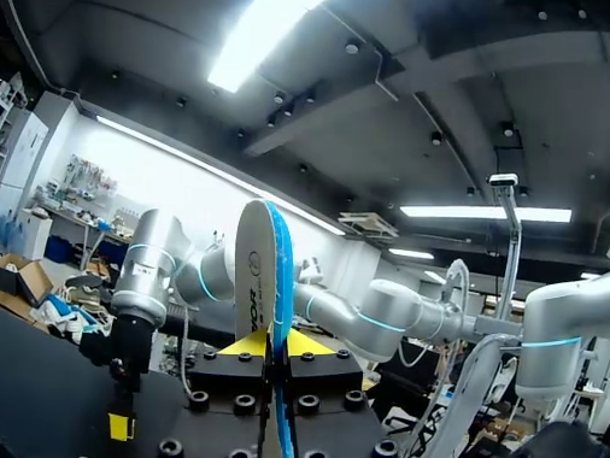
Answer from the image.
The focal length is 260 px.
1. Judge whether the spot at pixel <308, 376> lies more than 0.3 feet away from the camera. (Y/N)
N
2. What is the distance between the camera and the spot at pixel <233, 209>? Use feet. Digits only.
16.1
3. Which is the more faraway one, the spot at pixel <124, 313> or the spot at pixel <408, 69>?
spot at pixel <408, 69>
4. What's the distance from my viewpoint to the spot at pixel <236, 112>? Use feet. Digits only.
12.4
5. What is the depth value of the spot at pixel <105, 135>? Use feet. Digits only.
11.2
